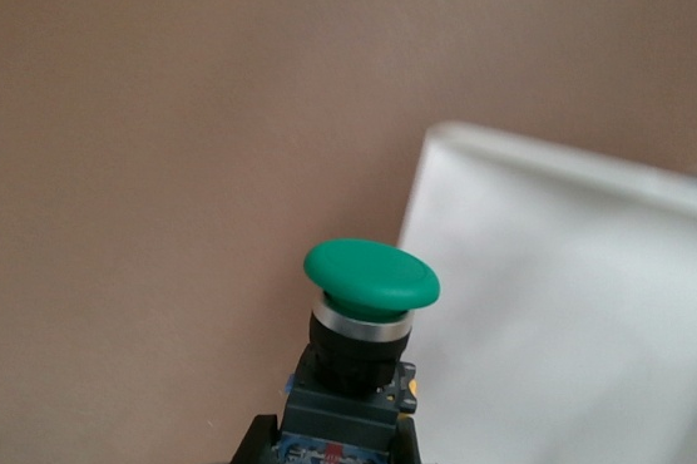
Along its longest axis, how long is the green-capped button @ (374, 281)?
[A] 5.8 centimetres
[B] 3.7 centimetres
[B] 3.7 centimetres
I want to know how far the green-capped button @ (374, 281) is from the camera.
[A] 24.7 centimetres
[B] 12.8 centimetres
[B] 12.8 centimetres
